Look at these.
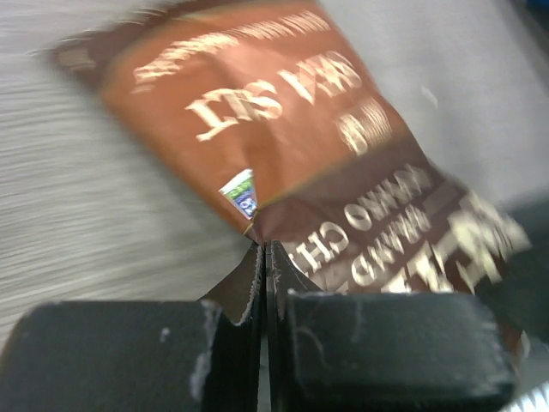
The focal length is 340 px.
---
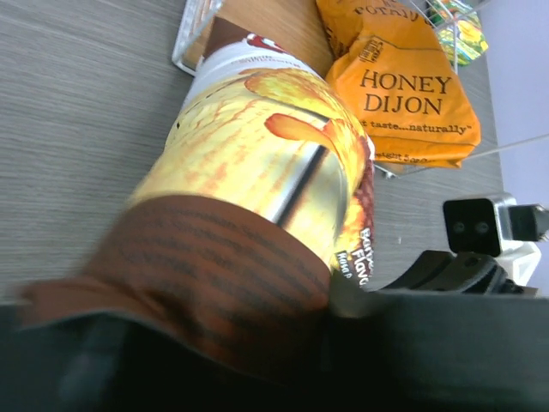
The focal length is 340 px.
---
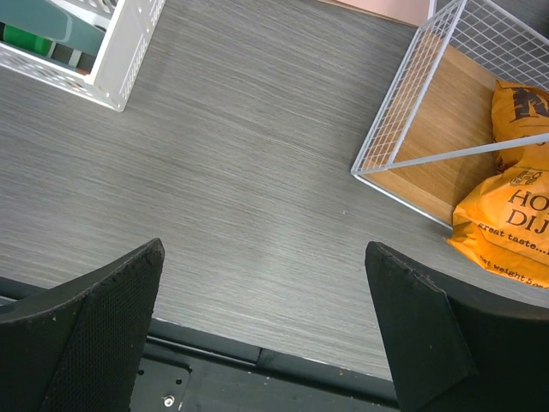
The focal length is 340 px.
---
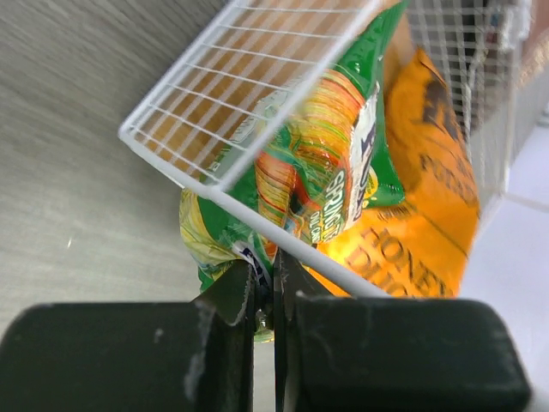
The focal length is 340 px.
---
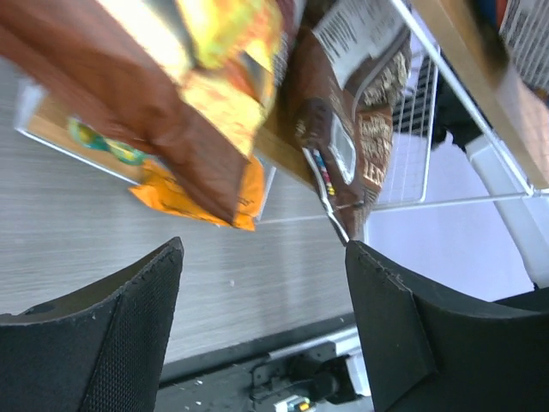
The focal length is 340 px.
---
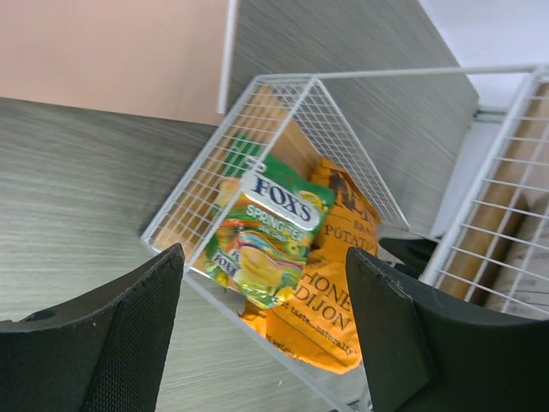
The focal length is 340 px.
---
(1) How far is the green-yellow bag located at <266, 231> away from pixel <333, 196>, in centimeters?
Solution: around 9.7 centimeters
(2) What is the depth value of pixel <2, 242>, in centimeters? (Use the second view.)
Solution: around 19.3 centimeters
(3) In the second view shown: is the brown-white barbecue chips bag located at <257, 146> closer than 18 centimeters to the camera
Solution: yes
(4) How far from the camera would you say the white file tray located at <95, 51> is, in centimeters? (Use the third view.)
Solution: around 26.8 centimeters
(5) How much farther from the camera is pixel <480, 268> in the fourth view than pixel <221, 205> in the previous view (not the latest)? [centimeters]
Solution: 46.7 centimeters
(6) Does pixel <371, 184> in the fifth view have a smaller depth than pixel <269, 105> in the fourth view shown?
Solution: no
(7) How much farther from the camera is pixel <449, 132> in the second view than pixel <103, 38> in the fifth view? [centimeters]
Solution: 19.8 centimeters
